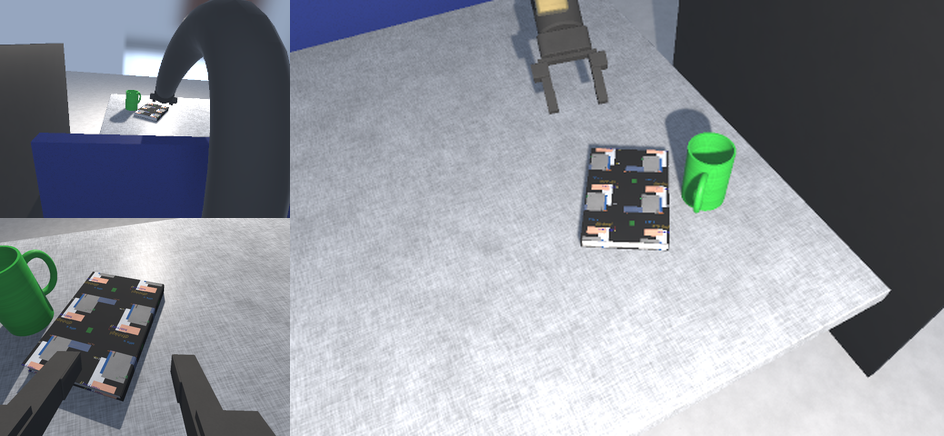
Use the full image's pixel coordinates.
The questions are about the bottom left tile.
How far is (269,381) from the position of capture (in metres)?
0.215

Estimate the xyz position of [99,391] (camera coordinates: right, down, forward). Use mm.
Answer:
(-50, 70, 211)

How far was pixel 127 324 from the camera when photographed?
0.250m

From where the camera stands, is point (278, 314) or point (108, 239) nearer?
point (278, 314)

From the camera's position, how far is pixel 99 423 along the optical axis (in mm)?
193

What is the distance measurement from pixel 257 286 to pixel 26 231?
2.156 meters

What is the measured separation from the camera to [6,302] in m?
0.217

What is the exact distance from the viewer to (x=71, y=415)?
19.9cm

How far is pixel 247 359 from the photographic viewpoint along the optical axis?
9.13 inches

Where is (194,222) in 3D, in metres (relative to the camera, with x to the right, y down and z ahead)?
(0.117, -0.245, 0.456)

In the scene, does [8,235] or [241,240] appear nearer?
[241,240]

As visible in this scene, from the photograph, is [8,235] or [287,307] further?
[8,235]

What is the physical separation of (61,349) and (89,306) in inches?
2.91

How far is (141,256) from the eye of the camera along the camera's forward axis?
374 millimetres

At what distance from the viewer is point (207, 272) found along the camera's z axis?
33.9 cm

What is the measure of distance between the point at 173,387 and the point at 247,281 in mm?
224

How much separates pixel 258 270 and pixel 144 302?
8.65 inches
